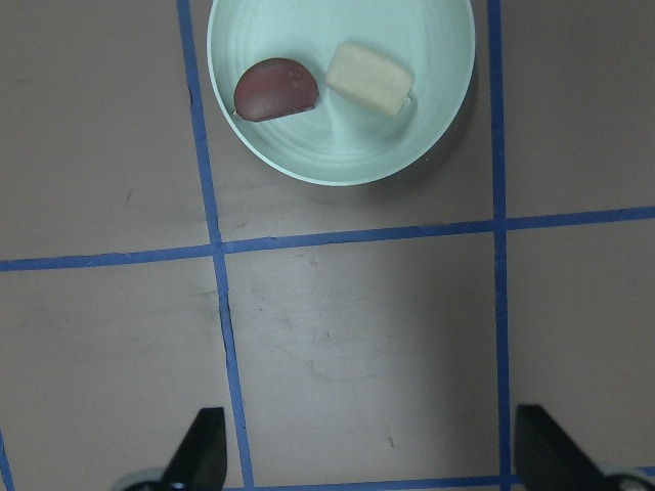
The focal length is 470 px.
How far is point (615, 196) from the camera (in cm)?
38.6
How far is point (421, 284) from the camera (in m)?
0.41
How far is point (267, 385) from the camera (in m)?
0.43
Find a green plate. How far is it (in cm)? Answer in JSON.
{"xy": [338, 143], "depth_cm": 38.5}
